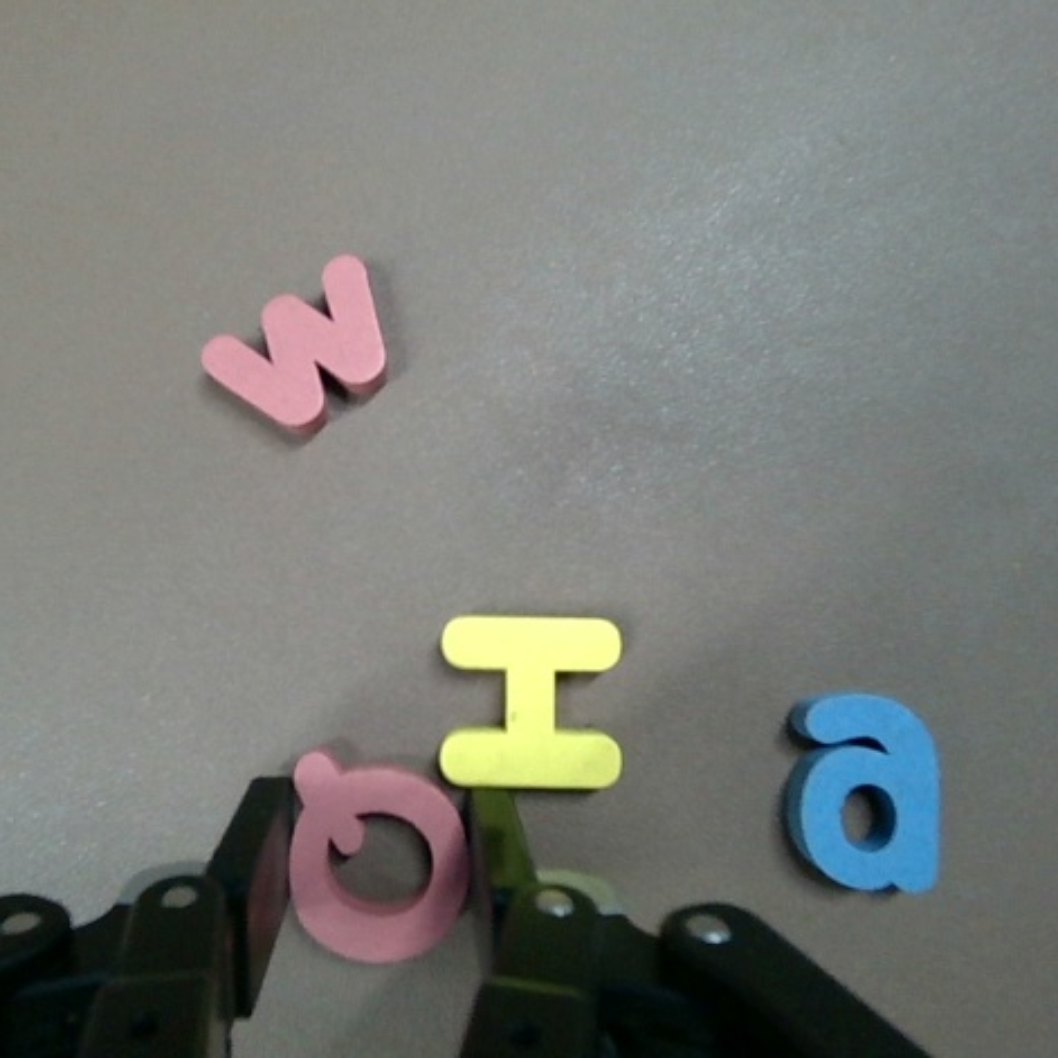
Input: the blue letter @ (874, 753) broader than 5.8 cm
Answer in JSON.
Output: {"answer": false}
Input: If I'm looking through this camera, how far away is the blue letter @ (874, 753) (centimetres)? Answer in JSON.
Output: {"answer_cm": 15}
